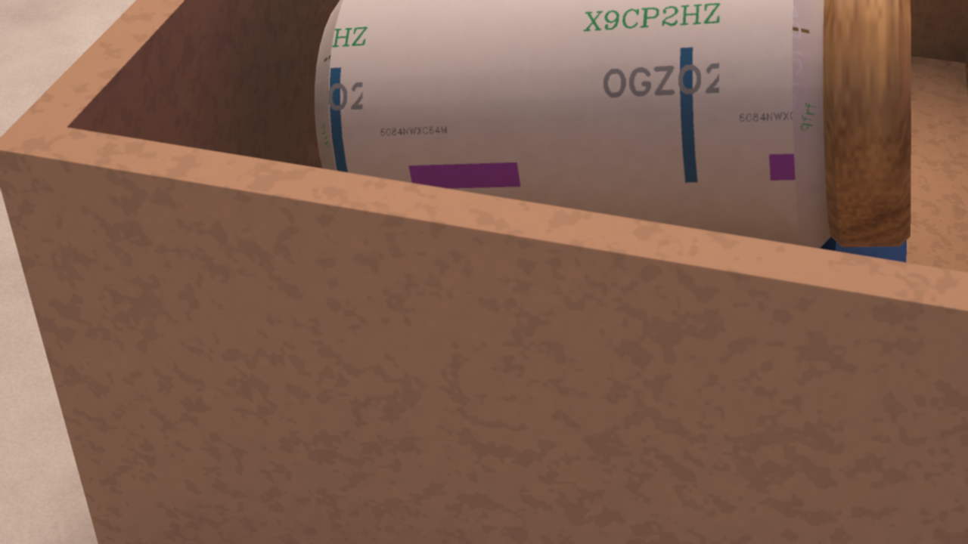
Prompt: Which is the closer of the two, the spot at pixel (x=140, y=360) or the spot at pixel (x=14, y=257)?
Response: the spot at pixel (x=140, y=360)

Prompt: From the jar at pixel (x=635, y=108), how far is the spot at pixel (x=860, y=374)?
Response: 7.0cm

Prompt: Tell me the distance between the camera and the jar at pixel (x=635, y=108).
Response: 23.6cm

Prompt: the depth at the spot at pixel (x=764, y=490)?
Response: 21.0cm

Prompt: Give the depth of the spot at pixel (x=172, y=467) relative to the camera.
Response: 24.6cm

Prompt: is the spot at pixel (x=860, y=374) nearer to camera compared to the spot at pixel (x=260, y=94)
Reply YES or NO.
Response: YES

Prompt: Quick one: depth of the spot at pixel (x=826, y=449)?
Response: 20.1cm

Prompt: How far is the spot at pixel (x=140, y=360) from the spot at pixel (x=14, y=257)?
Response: 16.5cm

